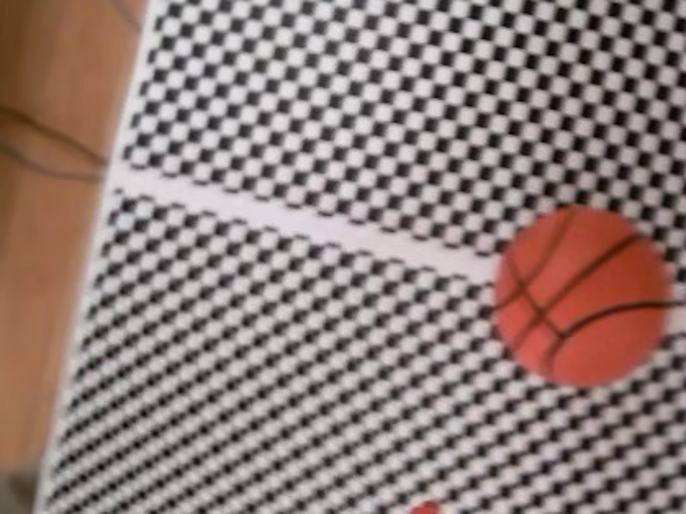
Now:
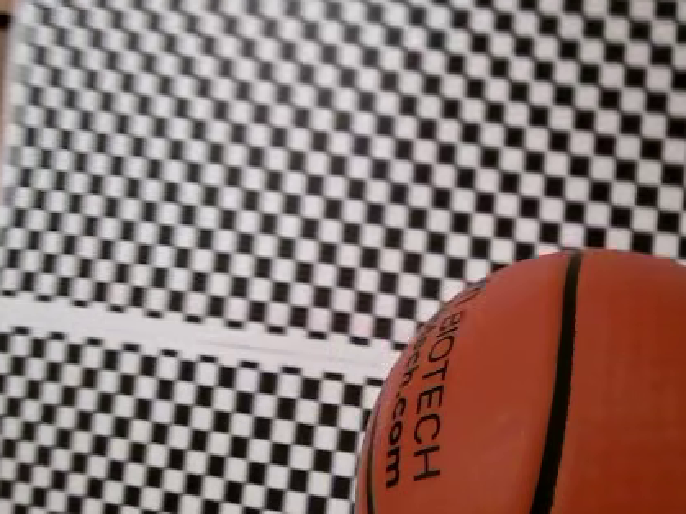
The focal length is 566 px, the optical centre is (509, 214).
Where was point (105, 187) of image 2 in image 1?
[225, 93]
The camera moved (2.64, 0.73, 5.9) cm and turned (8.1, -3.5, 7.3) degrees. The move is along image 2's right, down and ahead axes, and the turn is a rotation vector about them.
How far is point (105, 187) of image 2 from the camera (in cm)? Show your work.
In image 1: (225, 93)
Lens distortion: small
Without the rotation = (225, 93) rotated by (-8.1, 3.5, -7.3) degrees = (263, 210)
Shift in x = 263 - 105 = 158 px
Pixels from centre = 263 - 509 = -246 px
Depth = (focal length × move right - pixels from centre × move ahead) / shift = (566 × 2.64 - (-246) × 5.9) / 158 = (1494.24 - (-1451.4)) / 158 = 2945.64 / 158 = 18.6 cm
